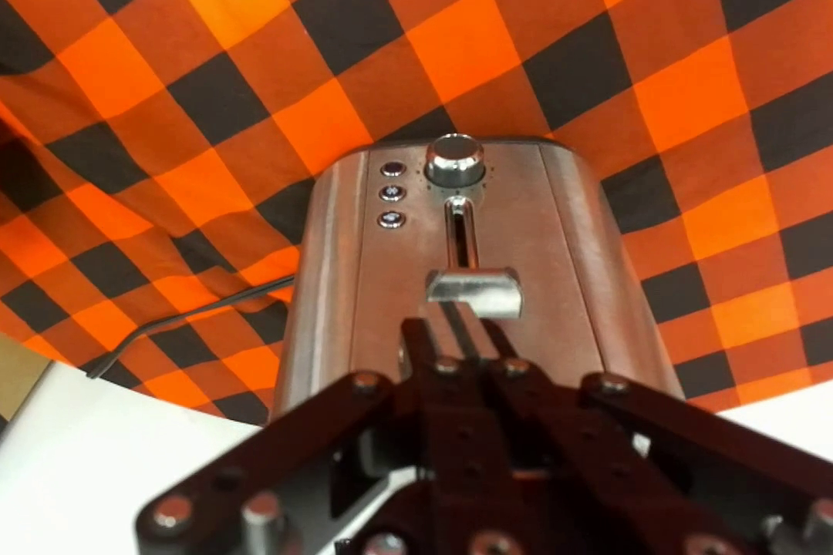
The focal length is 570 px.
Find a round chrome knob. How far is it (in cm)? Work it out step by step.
Location: (453, 155)
Opposite edges: (426, 160), (483, 160)
Apparent size = 483 - 426 = 57 px
True size: about 2.5 cm
Depth = focal length * true size / apparent size = 570 * 2.5 / 57 = 25.0 cm
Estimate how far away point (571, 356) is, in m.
0.185
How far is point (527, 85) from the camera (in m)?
0.274
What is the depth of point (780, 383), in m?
0.385
